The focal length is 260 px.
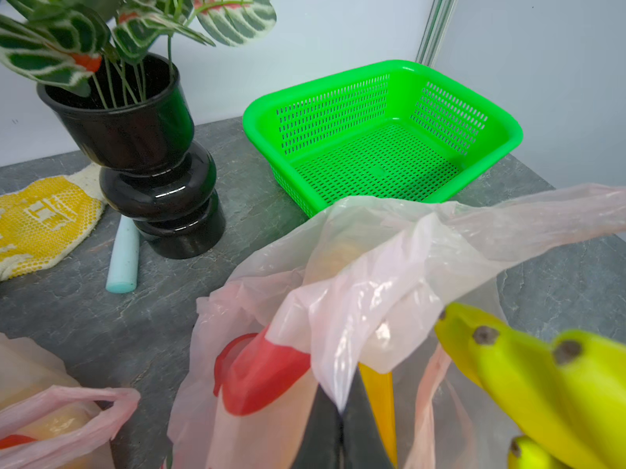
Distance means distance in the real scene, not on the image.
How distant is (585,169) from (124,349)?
74.5 centimetres

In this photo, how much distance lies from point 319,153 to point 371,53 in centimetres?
31.3

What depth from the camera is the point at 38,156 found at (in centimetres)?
42.7

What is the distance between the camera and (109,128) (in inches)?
7.76

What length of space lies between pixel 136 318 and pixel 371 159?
0.39m

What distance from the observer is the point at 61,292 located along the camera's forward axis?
12.01 inches

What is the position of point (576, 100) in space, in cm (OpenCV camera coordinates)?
(47.3, -22.6, 43.4)

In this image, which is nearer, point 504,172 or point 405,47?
point 504,172

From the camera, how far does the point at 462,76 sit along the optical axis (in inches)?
23.59

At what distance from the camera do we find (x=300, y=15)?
0.47 meters

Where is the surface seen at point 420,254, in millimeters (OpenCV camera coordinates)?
(35, 6, 83)

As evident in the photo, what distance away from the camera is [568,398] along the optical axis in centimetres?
6.7

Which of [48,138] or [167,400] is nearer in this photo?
[167,400]

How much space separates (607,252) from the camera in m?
0.38

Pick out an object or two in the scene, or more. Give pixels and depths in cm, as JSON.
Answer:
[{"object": "plastic bag", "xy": [381, 252], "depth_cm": 8.4}]

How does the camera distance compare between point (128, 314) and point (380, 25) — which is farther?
point (380, 25)

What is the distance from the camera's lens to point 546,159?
1.637ft

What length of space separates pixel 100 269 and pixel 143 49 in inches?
10.22
